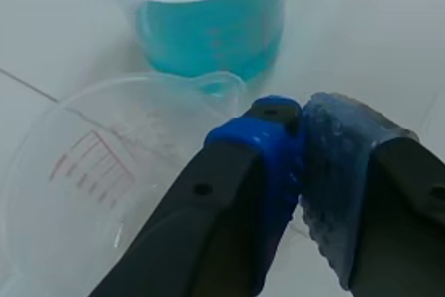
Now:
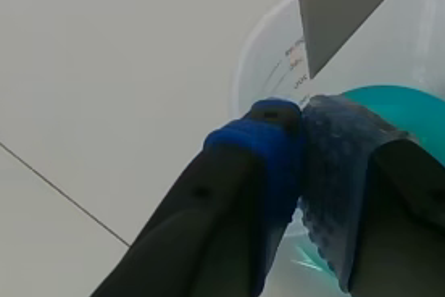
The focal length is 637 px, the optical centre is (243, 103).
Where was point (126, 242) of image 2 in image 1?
[18, 91]
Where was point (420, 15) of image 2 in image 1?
out of view
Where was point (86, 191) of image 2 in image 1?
out of view
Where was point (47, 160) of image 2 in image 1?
out of view
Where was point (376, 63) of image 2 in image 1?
out of view
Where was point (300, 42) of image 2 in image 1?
out of view
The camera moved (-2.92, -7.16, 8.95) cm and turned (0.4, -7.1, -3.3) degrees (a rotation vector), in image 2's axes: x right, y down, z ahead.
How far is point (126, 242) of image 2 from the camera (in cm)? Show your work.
Match in image 1: (18, 91)
Lens distortion: small
With the camera's turn undone = (18, 91) rotated by (-0.4, 7.1, 3.3) degrees = (104, 86)
Shift in y = 86 - 242 = -156 px
Pixels from centre = 86 - 103 = -17 px
Depth = (focal length × move down - pixels from centre × move ahead) / shift = (637 × (-7.16) - (-17) × 8.95) / (-156) = (-4560.92 - (-152.15)) / (-156) = -4408.77 / (-156) = 28.3 cm
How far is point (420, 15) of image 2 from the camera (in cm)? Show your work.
Match in image 1: out of view, so can't triangulate
Depth by eye ≈ 23.2 cm
